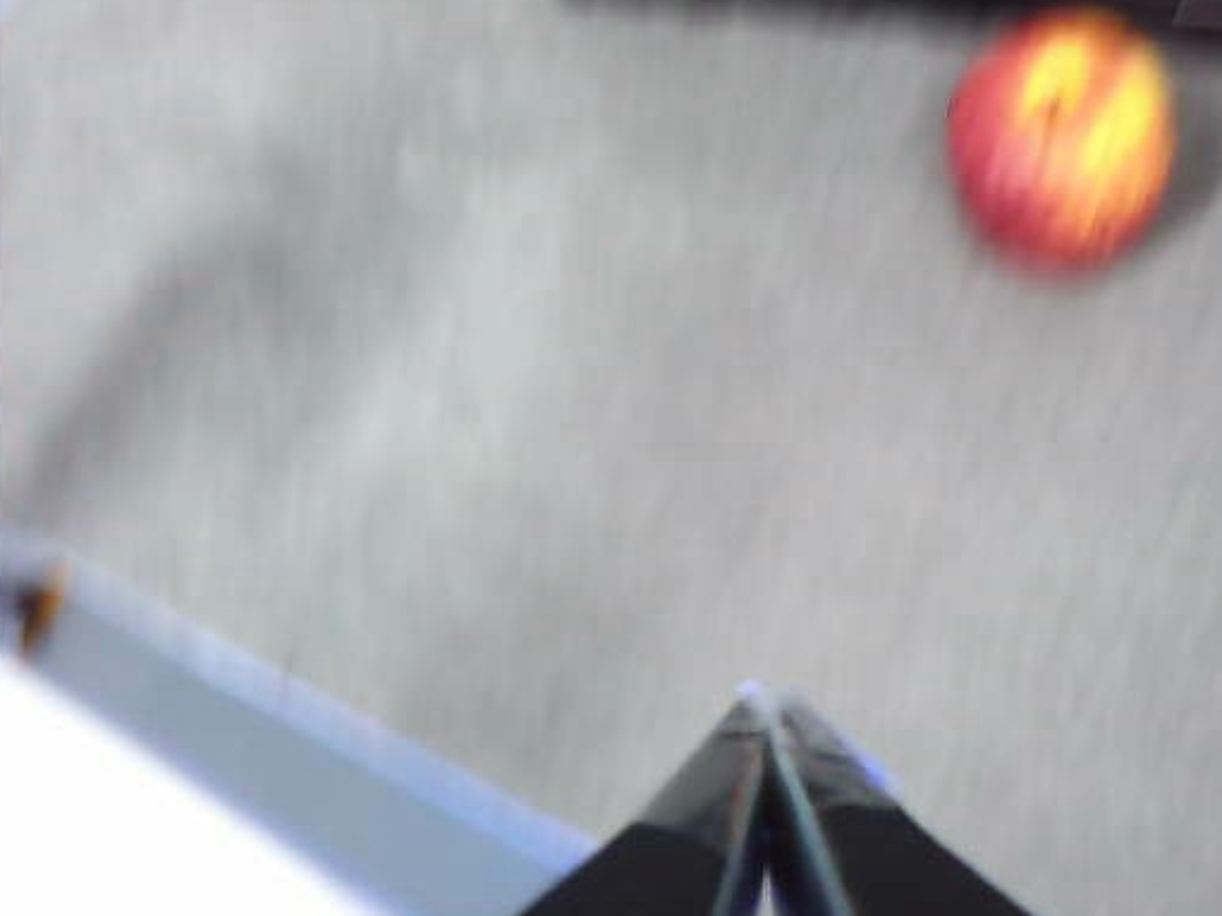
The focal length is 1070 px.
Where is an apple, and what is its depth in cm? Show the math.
Location: (1065, 139)
Edge pixels: (948, 141), (1175, 141)
Size in pixels = 1175 − 948 = 227 px
True size ≈ 7.1 cm
Depth = focal length × true size ÷ size in pixels = 1070 × 7.1 ÷ 227 = 33.5 cm
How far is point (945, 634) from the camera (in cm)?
34.8
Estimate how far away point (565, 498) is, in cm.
41.9
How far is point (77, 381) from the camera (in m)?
0.55
